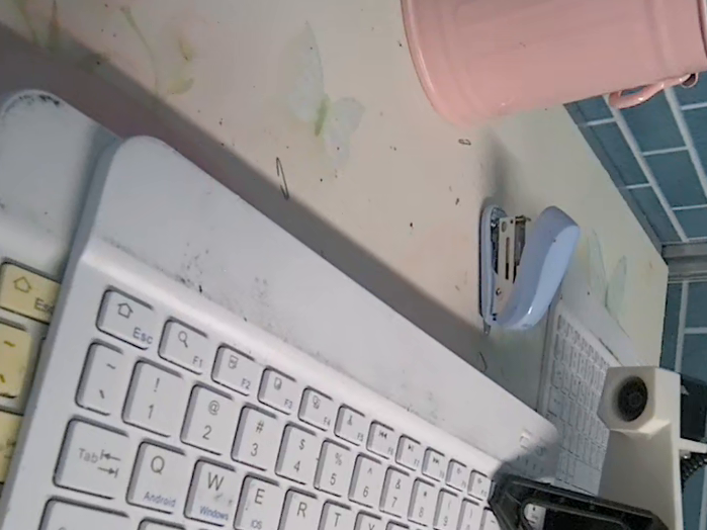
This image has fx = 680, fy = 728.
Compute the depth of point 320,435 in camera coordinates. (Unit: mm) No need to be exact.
Around 205 millimetres
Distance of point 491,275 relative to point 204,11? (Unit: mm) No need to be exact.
Around 194 millimetres
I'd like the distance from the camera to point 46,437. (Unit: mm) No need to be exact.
Around 142 millimetres
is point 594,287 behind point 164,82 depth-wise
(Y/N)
Y
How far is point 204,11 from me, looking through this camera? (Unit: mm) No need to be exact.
Around 219 millimetres
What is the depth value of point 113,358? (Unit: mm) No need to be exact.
Around 156 millimetres
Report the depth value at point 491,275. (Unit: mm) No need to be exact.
Around 356 millimetres
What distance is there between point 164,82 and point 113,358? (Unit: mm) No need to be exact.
Around 81 millimetres
